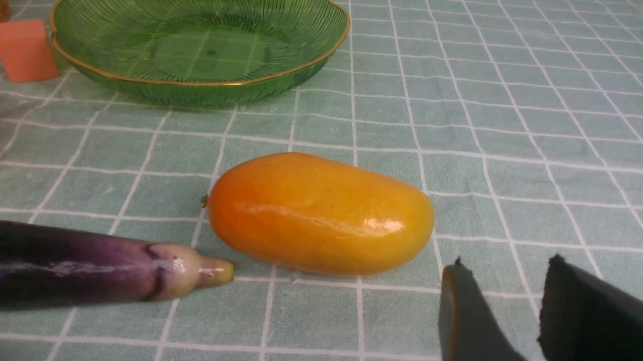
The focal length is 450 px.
teleop here, will the mango fit between the pads at 90 mm open? True or false?
=> true
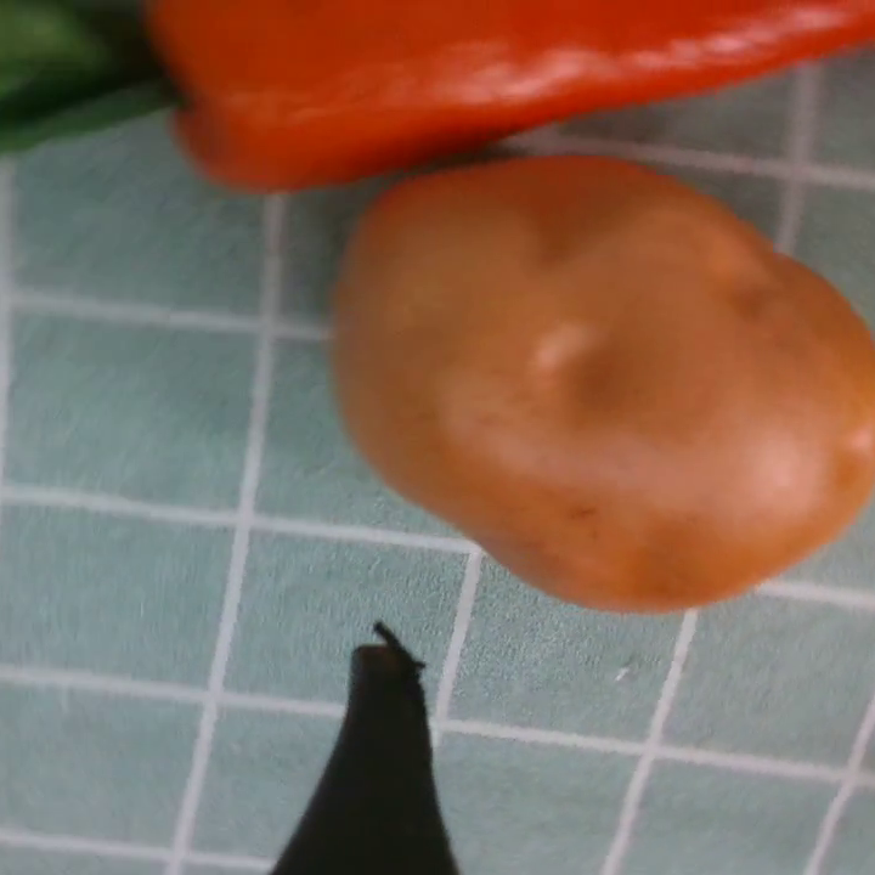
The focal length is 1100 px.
teleop here, will the brown potato fit between the pads at 61 mm open? True or false?
=> false
